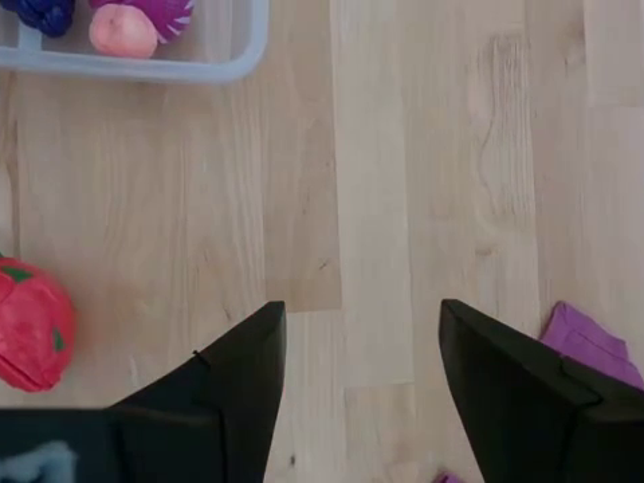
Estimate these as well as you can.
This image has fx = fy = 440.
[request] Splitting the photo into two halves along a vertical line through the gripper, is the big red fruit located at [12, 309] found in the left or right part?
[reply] left
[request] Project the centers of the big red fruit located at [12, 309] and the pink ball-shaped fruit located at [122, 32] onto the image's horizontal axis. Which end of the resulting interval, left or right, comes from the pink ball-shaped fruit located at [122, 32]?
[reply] right
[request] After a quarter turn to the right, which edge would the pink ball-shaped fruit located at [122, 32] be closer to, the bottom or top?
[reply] top
